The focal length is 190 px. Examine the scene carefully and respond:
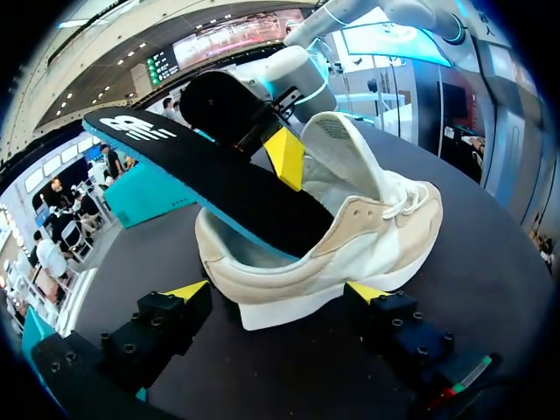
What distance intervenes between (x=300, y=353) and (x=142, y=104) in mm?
8891

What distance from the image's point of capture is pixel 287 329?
158 millimetres

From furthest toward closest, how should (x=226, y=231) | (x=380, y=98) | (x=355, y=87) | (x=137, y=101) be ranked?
(x=137, y=101) > (x=355, y=87) > (x=380, y=98) > (x=226, y=231)

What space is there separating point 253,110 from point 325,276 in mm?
164

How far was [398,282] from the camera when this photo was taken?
0.467ft

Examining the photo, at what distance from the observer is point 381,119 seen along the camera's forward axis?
4.022 feet

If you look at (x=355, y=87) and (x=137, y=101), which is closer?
(x=355, y=87)

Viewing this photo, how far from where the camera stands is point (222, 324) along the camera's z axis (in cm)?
17.5

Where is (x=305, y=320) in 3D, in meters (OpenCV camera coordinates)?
(0.028, 0.106, 0.161)

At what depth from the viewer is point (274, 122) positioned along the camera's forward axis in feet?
0.50

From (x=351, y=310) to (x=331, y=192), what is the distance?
0.11m

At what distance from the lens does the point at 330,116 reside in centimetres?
11.1

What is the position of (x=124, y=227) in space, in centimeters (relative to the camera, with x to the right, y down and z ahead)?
(-48.9, 4.0, 43.9)

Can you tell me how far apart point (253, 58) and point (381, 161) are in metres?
7.49

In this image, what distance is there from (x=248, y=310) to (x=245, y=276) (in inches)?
2.19

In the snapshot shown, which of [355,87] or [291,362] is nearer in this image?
[291,362]

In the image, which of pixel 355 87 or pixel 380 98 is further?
pixel 355 87

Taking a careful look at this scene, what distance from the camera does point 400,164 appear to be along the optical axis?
34.8 centimetres

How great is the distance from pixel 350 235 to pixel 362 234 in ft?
0.04

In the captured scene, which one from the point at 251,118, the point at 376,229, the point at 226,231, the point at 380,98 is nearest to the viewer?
the point at 376,229

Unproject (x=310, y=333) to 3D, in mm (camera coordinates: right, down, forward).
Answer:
(31, 114, 149)

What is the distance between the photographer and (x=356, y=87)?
3.54 m

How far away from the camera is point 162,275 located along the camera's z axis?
256 mm
